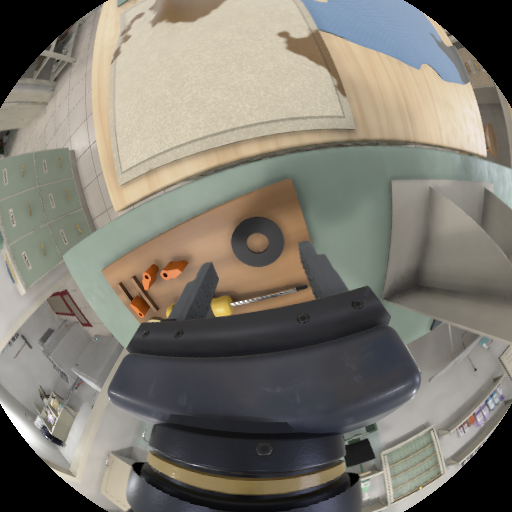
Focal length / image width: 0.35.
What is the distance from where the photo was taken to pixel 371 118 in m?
0.134

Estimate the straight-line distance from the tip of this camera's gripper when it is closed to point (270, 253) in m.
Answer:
0.050

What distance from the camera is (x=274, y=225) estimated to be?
18.8cm

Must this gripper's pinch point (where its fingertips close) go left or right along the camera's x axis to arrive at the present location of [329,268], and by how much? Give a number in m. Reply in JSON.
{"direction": "right", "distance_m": 0.044}

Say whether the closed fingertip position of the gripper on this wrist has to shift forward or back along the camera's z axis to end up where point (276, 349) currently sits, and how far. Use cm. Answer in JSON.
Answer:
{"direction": "back", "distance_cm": 10.5}

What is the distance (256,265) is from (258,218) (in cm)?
5.7

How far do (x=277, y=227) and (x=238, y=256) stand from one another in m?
0.056

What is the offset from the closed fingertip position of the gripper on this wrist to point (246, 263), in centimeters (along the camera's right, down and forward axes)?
(-1.1, 0.4, 5.4)

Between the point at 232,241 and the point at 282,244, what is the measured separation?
5.6cm

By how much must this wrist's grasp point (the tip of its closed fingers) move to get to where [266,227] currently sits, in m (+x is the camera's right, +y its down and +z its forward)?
(0.011, -0.036, 0.034)

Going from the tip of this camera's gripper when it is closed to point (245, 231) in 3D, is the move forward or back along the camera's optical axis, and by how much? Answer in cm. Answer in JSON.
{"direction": "forward", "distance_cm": 3.6}

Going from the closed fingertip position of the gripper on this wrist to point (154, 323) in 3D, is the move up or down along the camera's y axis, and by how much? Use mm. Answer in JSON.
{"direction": "down", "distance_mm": 28}

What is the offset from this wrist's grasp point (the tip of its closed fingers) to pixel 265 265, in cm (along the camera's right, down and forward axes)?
(1.1, 0.6, 5.4)

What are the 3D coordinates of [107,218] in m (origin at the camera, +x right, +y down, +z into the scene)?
(-1.234, -0.312, 1.096)

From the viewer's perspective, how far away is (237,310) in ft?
0.820

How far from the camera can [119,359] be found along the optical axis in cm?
140.6

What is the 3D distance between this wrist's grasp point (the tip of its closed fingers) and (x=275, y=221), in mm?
59

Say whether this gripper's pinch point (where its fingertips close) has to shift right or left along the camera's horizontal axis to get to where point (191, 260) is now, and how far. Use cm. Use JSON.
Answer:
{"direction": "left", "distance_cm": 8.2}

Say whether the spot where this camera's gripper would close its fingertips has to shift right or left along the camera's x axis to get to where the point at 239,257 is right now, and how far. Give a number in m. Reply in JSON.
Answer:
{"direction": "left", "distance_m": 0.019}

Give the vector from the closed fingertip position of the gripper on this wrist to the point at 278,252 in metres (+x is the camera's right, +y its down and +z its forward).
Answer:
(0.025, -0.009, 0.046)
